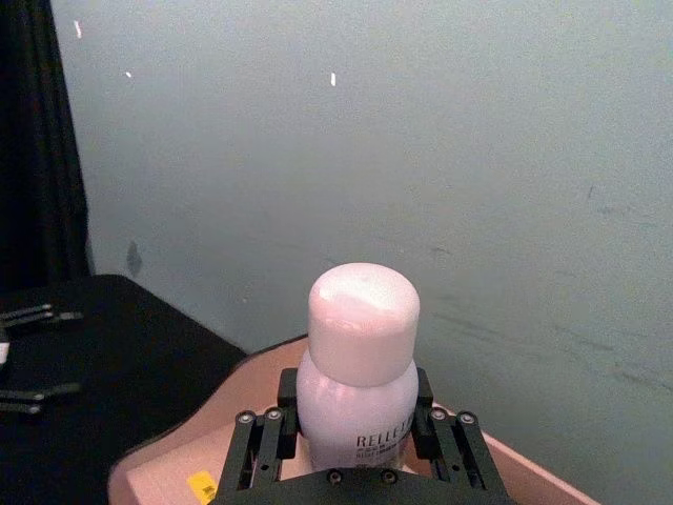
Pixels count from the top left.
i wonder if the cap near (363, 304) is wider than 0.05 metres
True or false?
False.
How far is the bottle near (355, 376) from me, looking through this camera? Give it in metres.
0.120 metres.
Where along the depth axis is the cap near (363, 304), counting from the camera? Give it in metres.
0.115 metres.
